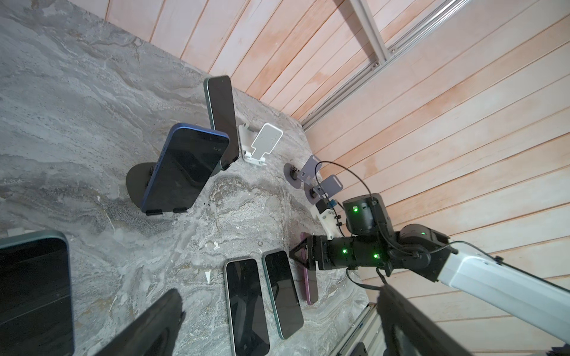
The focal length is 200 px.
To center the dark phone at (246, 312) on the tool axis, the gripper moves 0.052 metres to the left and 0.247 metres down.
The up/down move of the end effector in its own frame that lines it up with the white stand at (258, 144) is 0.052 metres down.
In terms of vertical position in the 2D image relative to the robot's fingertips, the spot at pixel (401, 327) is further down.
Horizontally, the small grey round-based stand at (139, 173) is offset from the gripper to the left.
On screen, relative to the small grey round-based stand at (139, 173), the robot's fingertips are lower.
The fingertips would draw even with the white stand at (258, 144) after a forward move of 0.423 metres.
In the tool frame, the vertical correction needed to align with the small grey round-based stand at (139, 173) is 0.040 metres down.
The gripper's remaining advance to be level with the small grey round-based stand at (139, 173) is 0.229 metres.
